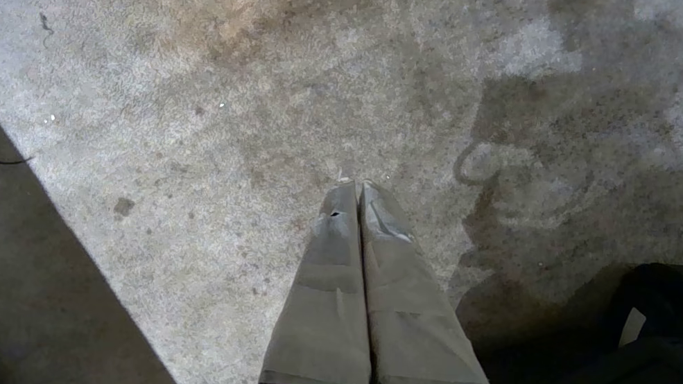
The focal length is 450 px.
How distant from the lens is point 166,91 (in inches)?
16.85

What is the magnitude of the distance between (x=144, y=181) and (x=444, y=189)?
0.306m

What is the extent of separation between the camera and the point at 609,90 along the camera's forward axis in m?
0.432

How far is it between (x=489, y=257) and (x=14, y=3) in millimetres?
525

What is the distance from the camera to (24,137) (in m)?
0.440

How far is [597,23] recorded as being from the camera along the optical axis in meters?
0.416

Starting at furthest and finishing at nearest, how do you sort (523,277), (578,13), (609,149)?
(523,277) → (609,149) → (578,13)

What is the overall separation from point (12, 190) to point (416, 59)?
438 mm

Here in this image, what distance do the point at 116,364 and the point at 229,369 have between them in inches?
5.51

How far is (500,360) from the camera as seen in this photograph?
48.5 centimetres

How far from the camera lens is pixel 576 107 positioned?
17.16 inches

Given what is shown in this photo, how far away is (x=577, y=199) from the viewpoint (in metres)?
0.461

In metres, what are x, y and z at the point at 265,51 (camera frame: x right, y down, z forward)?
(-0.071, -0.129, 0.418)

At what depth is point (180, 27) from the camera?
0.412 m

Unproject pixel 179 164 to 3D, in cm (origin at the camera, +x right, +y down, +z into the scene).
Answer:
(-16.5, -2.7, 44.7)

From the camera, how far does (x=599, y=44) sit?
421 mm

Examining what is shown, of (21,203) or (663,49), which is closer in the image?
(663,49)

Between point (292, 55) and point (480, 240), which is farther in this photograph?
point (480, 240)

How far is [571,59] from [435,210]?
0.182m

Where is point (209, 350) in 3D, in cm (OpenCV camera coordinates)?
(-15.7, 18.7, 50.8)

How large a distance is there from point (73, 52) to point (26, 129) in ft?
0.318

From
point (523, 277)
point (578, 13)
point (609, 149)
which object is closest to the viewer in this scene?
point (578, 13)
